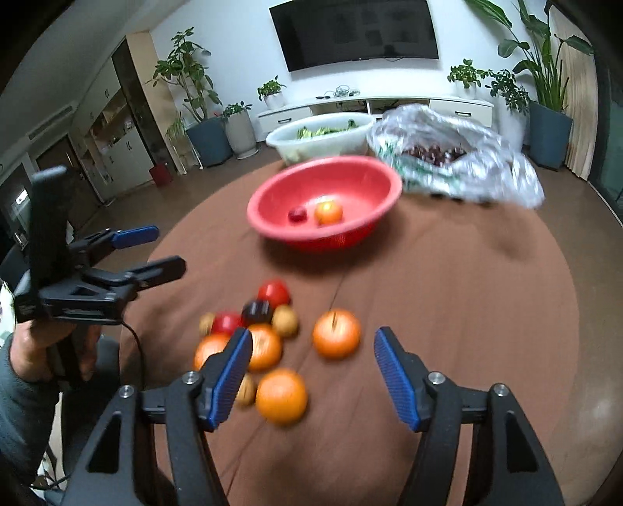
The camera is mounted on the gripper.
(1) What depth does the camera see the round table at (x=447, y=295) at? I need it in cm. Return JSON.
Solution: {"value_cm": 20.1}
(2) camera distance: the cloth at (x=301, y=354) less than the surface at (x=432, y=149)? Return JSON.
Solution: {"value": true}
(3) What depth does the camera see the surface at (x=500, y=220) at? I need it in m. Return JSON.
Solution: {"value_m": 0.248}
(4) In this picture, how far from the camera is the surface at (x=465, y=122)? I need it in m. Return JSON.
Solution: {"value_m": 0.260}
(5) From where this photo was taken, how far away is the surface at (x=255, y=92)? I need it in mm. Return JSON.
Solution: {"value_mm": 1814}
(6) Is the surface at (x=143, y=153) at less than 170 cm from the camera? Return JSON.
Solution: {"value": false}
